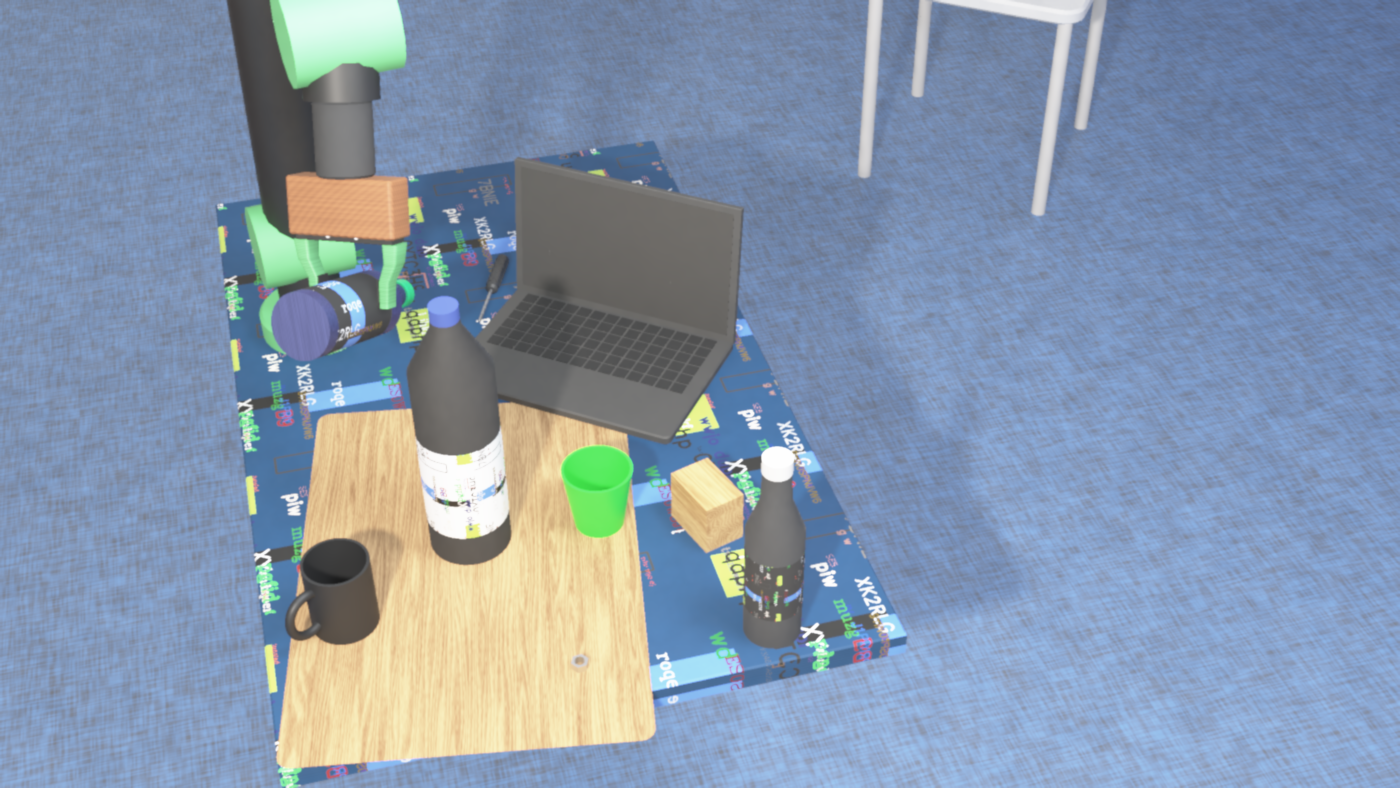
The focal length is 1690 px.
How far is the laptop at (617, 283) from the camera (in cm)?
205.7
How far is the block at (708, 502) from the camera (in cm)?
192.4
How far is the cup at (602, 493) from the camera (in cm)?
184.0
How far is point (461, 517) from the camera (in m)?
1.758
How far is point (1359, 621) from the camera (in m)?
2.601
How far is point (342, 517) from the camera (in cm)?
186.1
